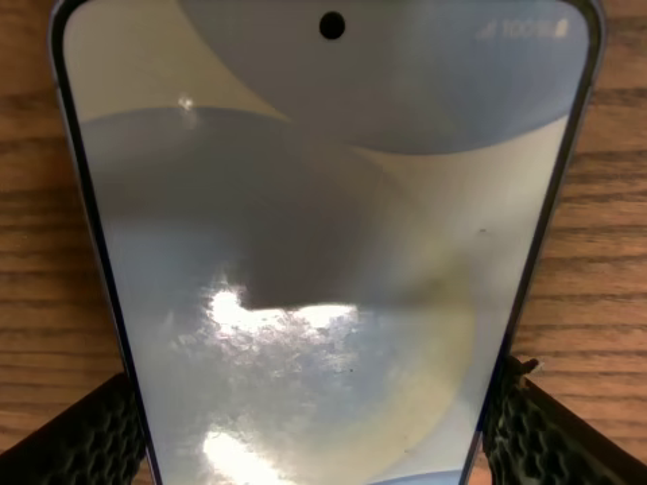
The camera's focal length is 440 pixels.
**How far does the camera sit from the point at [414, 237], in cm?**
7.6

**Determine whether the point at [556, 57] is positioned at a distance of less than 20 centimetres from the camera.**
yes

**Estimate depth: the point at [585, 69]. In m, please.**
0.068

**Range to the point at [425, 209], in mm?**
74

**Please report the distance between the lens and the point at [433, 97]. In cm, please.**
6.6

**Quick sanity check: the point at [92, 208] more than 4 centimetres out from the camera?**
yes

